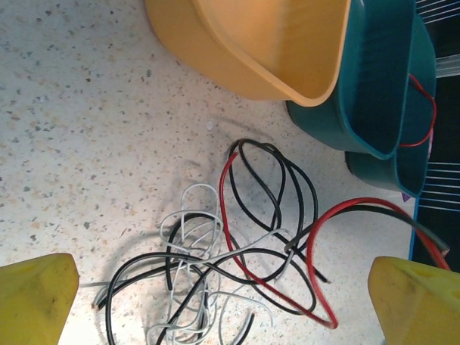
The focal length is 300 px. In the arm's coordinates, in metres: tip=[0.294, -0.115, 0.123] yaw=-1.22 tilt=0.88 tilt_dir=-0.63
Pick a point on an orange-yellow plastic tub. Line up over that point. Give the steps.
Orange-yellow plastic tub: at (265, 38)
Going straight down, the gripper lands at: (87, 216)
Error right in the image ≈ 0.161 m
Error up in the image ≈ 0.146 m
Image right, in the arm's axes = (cos(yaw), sin(yaw)) = (cos(-1.22), sin(-1.22)) = (0.344, -0.939)
Image up, in the arm's axes = (-sin(yaw), cos(yaw)) = (0.939, 0.344)
Move = error right * image right + error up * image up = 0.161 * (0.344, -0.939) + 0.146 * (0.939, 0.344) = (0.192, -0.101) m
Goal = tip + move = (0.294, -0.115) + (0.192, -0.101) = (0.486, -0.216) m
Distance to move = sqrt(0.192^2 + (-0.101)^2) = 0.217 m
Lined up to begin with (within 0.02 m)? 0.217 >= 0.02, so no
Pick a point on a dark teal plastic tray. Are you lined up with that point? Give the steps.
Dark teal plastic tray: at (359, 119)
Going straight down, the gripper lands at: (87, 216)
Error right in the image ≈ 0.336 m
Error up in the image ≈ 0.084 m
Image right, in the arm's axes = (cos(yaw), sin(yaw)) = (cos(-1.22), sin(-1.22)) = (0.344, -0.939)
Image up, in the arm's axes = (-sin(yaw), cos(yaw)) = (0.939, 0.344)
Move = error right * image right + error up * image up = 0.336 * (0.344, -0.939) + 0.084 * (0.939, 0.344) = (0.194, -0.287) m
Goal = tip + move = (0.294, -0.115) + (0.194, -0.287) = (0.488, -0.402) m
Distance to move = sqrt(0.194^2 + (-0.287)^2) = 0.346 m
Lined up (within 0.02 m)? 0.346 >= 0.02, so no
